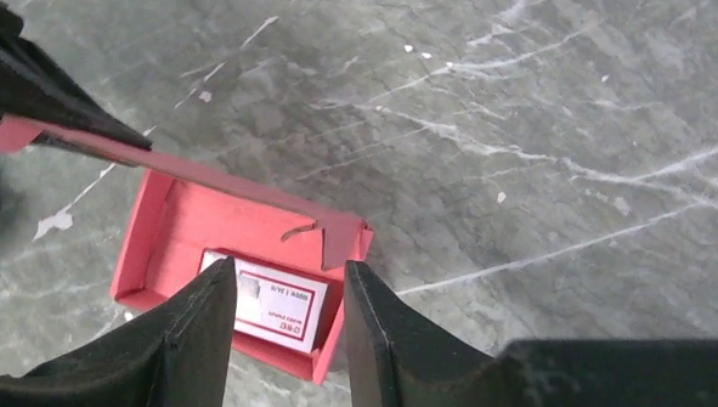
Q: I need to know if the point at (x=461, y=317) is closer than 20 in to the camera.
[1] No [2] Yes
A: 2
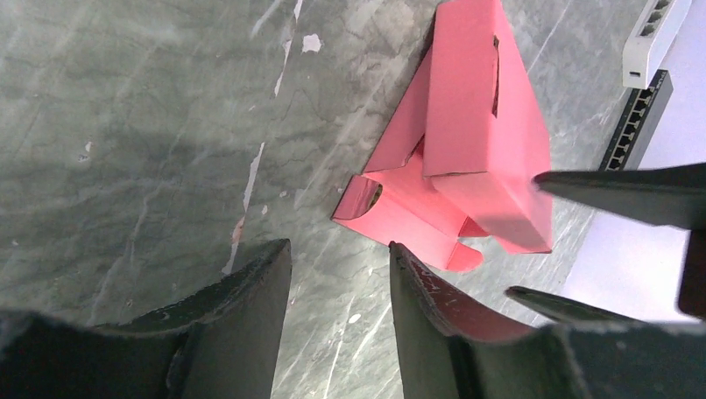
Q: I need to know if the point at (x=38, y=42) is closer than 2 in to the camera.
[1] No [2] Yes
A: 1
